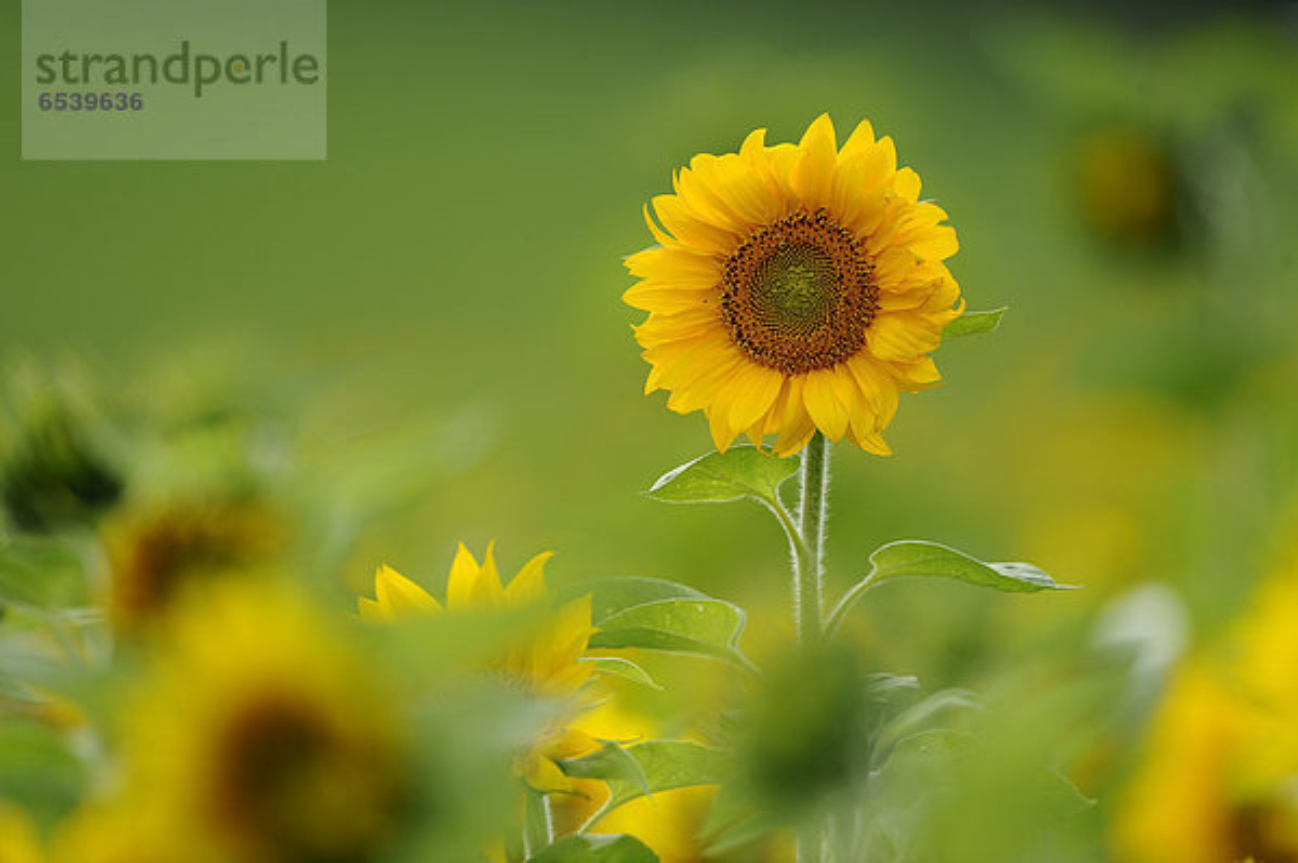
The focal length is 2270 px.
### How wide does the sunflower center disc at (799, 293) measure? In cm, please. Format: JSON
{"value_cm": 7.2}

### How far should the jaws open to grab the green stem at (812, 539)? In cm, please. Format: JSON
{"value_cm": 1.3}

